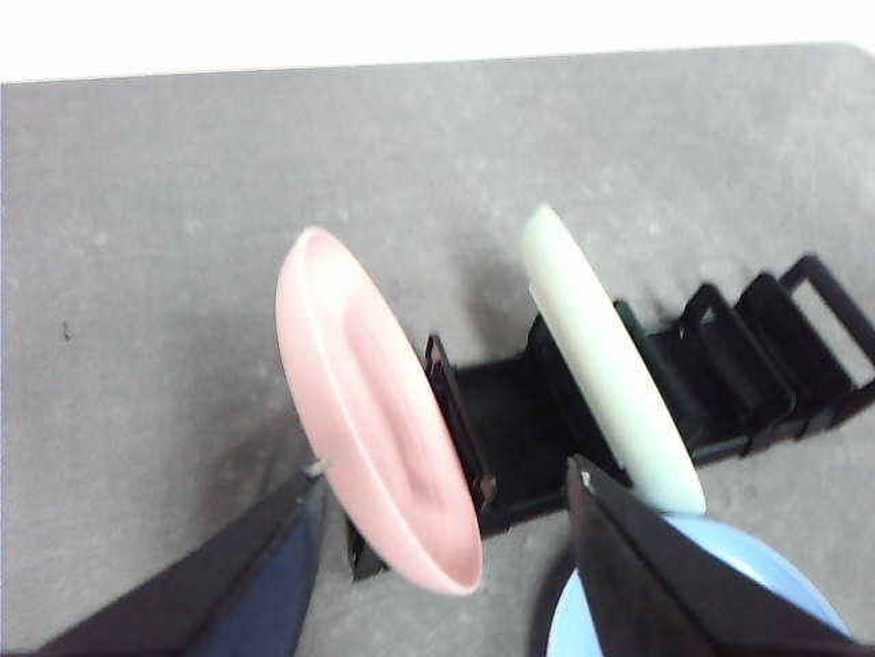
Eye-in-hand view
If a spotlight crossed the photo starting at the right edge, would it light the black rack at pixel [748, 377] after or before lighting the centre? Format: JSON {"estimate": "before"}
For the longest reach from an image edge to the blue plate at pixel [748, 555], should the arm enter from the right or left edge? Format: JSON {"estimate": "left"}
